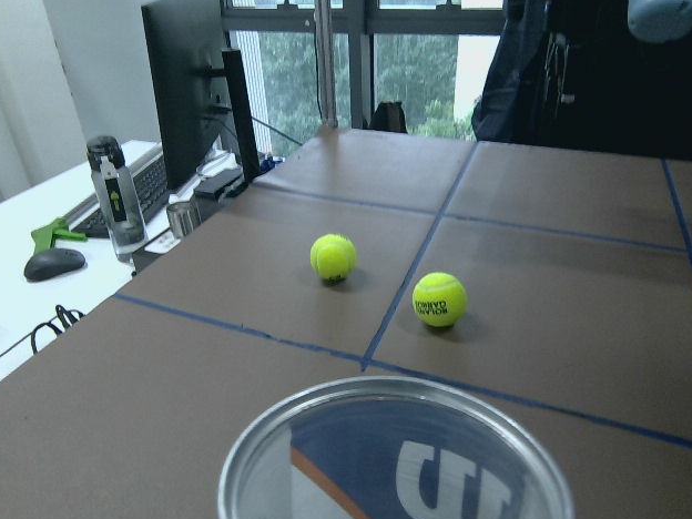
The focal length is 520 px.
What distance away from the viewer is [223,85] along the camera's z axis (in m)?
1.264

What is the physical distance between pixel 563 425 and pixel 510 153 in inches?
31.51

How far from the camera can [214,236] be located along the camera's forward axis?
0.909 m

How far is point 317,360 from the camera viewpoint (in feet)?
2.052

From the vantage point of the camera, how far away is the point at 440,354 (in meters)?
0.627

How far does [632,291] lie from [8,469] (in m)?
0.784

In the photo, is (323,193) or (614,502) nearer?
(614,502)

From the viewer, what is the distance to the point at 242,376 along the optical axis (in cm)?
60.8

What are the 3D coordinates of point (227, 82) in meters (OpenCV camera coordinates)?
(-0.265, -0.397, 1.161)

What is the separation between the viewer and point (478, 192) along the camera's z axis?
1.023 meters

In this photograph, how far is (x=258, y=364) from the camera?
62.4 centimetres

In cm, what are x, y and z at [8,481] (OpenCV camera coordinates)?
(-32.7, 21.5, 49.5)

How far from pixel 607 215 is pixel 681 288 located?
0.745 ft

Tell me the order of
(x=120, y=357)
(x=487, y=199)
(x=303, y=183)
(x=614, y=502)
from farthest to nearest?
1. (x=303, y=183)
2. (x=487, y=199)
3. (x=120, y=357)
4. (x=614, y=502)

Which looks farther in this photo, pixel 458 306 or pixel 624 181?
pixel 624 181

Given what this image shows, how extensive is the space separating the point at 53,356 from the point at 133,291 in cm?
15.2

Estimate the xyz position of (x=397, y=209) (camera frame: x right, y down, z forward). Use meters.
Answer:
(0.097, -0.095, 0.975)

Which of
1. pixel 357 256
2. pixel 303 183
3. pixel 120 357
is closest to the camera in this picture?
pixel 120 357

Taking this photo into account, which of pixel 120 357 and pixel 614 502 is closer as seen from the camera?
pixel 614 502

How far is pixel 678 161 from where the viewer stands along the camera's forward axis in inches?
43.81

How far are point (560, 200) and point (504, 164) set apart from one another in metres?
0.194

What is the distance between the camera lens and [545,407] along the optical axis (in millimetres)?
549

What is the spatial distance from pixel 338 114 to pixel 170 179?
574 mm
